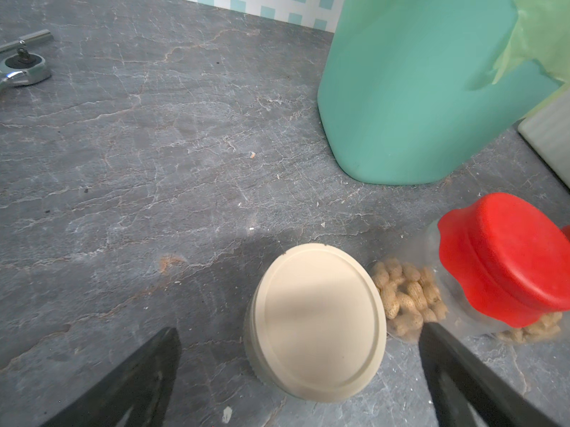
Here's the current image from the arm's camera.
the point at (x=479, y=146) or the point at (x=156, y=382) in front: point at (x=156, y=382)
the point at (x=275, y=194) depth from viewpoint (cm): 26
measured distance the point at (x=322, y=308) to the point at (x=275, y=194) (cm): 14
